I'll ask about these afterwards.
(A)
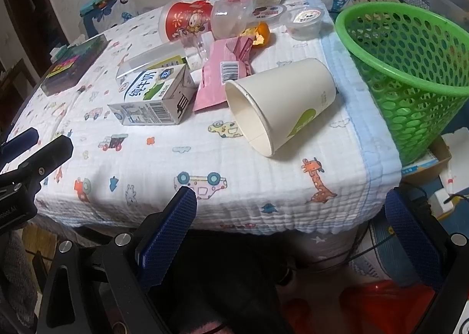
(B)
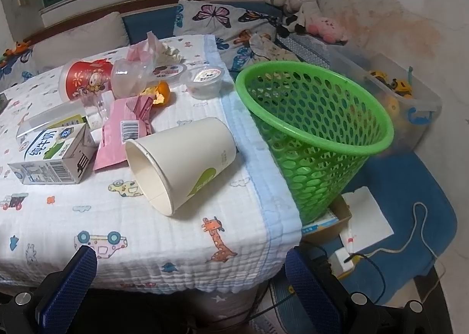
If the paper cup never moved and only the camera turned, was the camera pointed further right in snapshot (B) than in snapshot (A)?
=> Yes.
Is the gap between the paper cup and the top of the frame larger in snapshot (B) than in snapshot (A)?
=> Yes.
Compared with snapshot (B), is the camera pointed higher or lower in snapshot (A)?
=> Lower.
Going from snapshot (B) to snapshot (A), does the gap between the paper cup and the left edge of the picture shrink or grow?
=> Grow.
